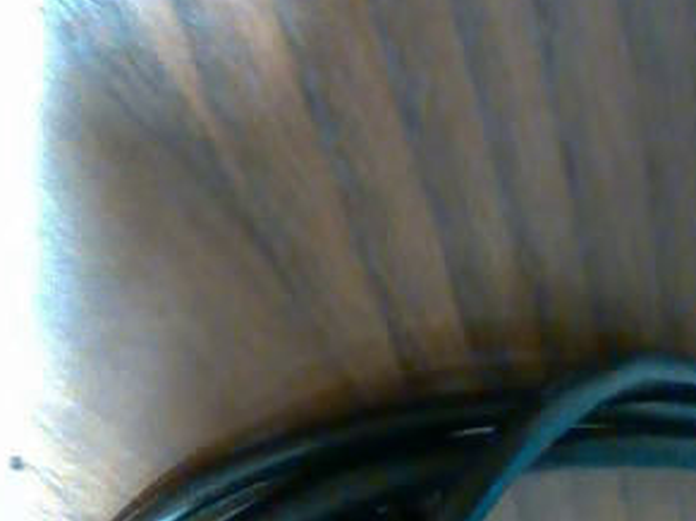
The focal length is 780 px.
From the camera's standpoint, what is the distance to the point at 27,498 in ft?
0.278

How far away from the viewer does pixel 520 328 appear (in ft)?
0.270

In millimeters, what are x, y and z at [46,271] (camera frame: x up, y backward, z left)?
(-1, -70, 27)

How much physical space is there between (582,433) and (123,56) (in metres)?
0.063

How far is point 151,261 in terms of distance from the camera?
71 mm

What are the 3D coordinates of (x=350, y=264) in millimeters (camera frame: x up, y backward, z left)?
(0, -75, 0)

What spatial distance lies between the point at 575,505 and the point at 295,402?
4.3cm

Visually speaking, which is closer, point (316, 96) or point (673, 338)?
point (316, 96)

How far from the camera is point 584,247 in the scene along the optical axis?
0.255 ft

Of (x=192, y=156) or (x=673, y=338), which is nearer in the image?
(x=192, y=156)

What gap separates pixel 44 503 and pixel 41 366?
0.019m

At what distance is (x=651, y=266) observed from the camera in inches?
3.17

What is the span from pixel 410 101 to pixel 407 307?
22mm

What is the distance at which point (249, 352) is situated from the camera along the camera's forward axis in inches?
3.09

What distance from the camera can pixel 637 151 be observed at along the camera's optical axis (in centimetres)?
7.2

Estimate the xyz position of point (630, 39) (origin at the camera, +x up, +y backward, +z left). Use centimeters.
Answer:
(1.9, -6.6, -2.5)

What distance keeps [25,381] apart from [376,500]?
0.124 ft

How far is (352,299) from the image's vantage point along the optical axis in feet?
0.252

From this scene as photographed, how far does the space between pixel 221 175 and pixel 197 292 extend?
12mm

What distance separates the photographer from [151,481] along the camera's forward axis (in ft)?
0.282
